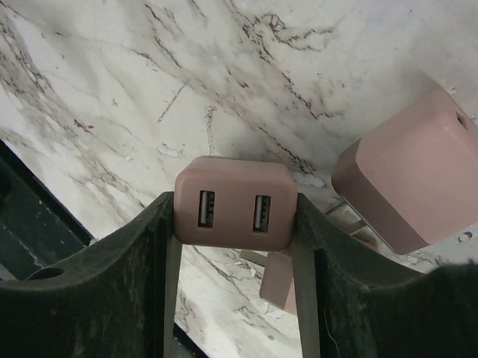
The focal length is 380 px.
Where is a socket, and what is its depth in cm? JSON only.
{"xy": [235, 195], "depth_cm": 12.4}
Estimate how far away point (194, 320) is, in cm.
26.1
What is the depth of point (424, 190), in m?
0.118
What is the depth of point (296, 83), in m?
0.150
